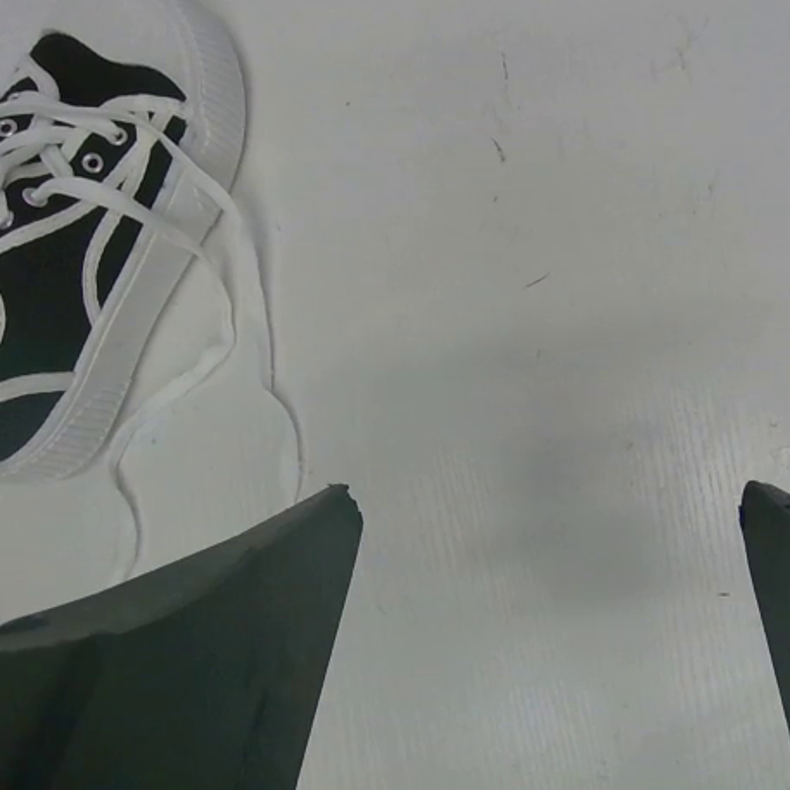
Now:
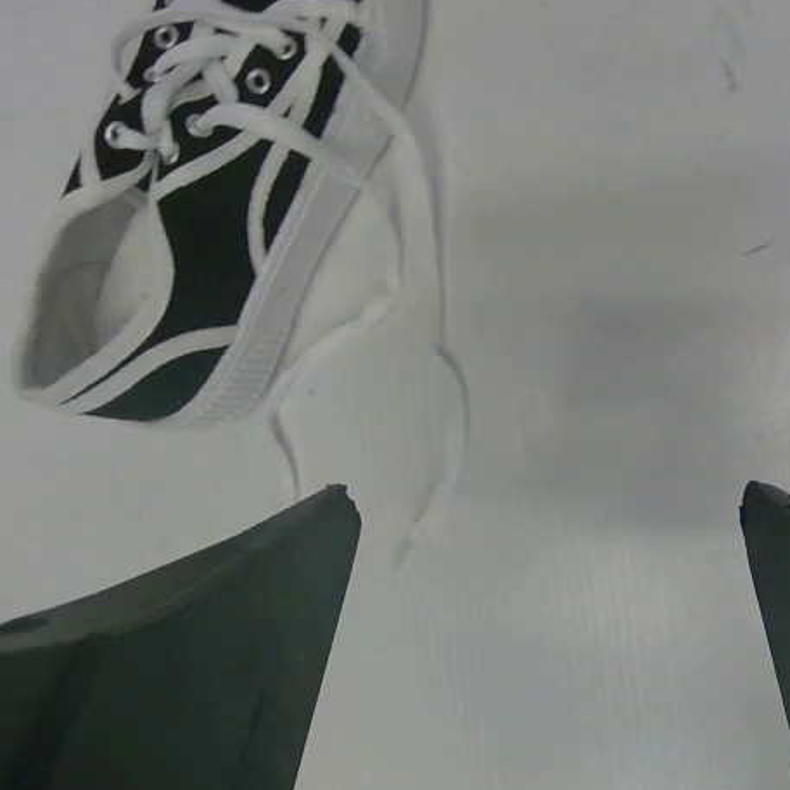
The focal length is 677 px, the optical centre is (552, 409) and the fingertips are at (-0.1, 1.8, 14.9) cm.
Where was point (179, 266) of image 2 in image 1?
[11, 315]
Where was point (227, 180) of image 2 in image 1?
[62, 242]
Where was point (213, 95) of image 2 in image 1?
[49, 174]
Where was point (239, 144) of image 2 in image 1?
[74, 212]
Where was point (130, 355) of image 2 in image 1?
out of view
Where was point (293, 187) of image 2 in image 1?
[126, 249]
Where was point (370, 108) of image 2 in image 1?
[198, 185]
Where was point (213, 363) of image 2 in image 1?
[48, 410]
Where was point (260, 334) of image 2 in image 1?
[97, 384]
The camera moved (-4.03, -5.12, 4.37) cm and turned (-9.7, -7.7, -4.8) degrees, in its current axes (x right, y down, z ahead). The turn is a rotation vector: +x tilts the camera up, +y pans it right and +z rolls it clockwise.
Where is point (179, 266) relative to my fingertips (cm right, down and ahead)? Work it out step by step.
Same point in image 1: (11, 315)
Lens distortion: small
With the camera's turn undone = (11, 315) rotated by (9.7, 7.7, 4.8) degrees = (141, 169)
Shift in y = 169 - 266 = -97 px
Pixels from centre = 169 - 409 = -240 px
Depth = (focal length * move down - pixels from centre * move ahead) / shift = (677 * (-5.12) - (-240) * 4.37) / (-97) = (-3466.24 - (-1048.8)) / (-97) = -2417.44 / (-97) = 24.9 cm
Right of the camera = (x - centre x) * depth / focal length = (179 - 552) * 24.9 / 677 = -13.7 cm
Down from the camera = (y - centre y) * depth / focal length = (266 - 409) * 24.9 / 677 = -5.3 cm
From the fingertips = (right, down, depth) - fingertips = (-13.7, -5.3, 24.9) - (-0.1, 1.8, 14.9) = (-13.6, -7.1, 10.0) cm
Would closing now pinch that exact spot? no
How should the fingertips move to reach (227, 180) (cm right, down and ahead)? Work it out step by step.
Same point in image 1: (62, 242)
Lens distortion: small
With the camera's turn undone = (62, 242) rotated by (9.7, 7.7, 4.8) degrees = (184, 97)
Shift in y = 97 - 180 = -83 px
Pixels from centre = 97 - 409 = -312 px
Depth = (focal length * move down - pixels from centre * move ahead) / shift = (677 * (-5.12) - (-312) * 4.37) / (-83) = (-3466.24 - (-1363.44)) / (-83) = -2102.8 / (-83) = 25.3 cm
Right of the camera = (x - centre x) * depth / focal length = (227 - 552) * 25.3 / 677 = -12.1 cm
Down from the camera = (y - centre y) * depth / focal length = (180 - 409) * 25.3 / 677 = -8.6 cm
From the fingertips = (right, down, depth) - fingertips = (-12.1, -8.6, 25.3) - (-0.1, 1.8, 14.9) = (-12.0, -10.4, 10.4) cm
Would closing now pinch that exact spot? no
